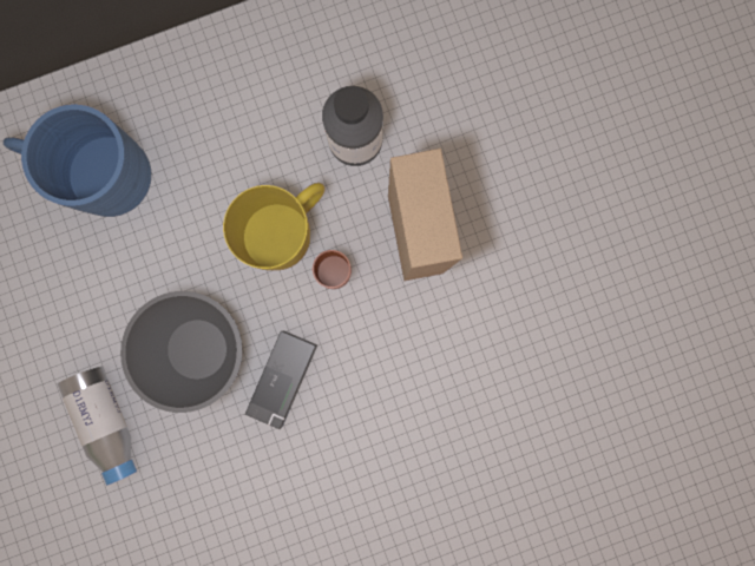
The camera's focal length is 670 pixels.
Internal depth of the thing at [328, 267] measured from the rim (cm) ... 4
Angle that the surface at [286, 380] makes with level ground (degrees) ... 0
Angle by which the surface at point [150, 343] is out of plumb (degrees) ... 26
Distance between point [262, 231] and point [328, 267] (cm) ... 8
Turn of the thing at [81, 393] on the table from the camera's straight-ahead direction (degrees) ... 22
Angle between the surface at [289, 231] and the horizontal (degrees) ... 0
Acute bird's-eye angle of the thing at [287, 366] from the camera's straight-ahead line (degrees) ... 25
